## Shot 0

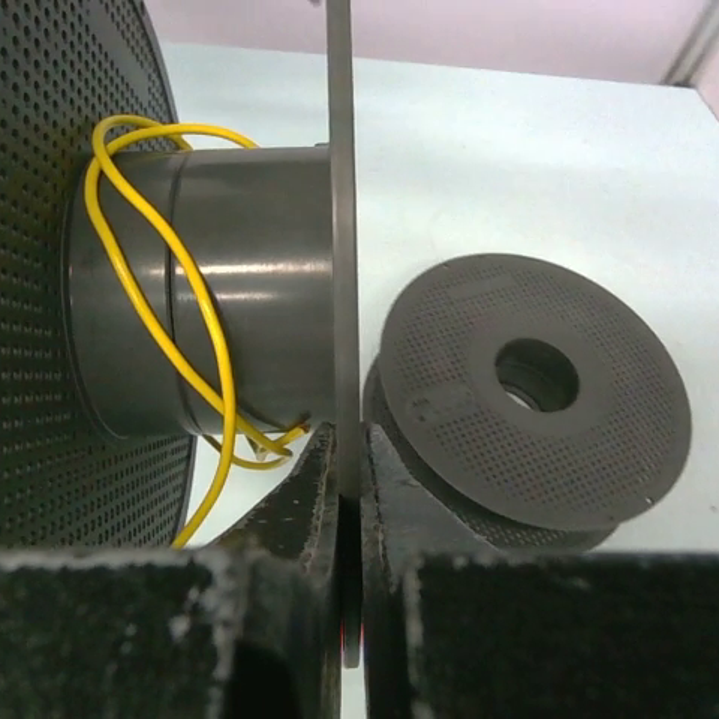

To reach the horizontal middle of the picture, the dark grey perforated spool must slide left.
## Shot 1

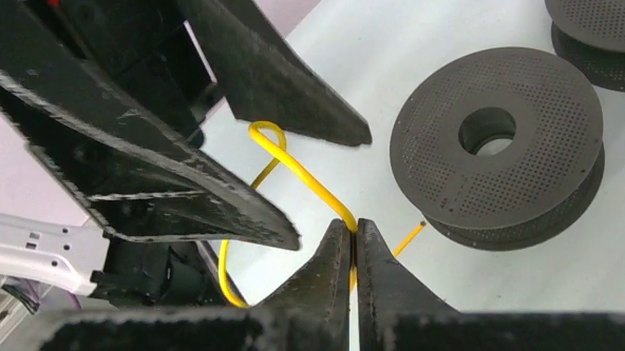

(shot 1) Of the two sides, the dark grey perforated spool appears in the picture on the right.
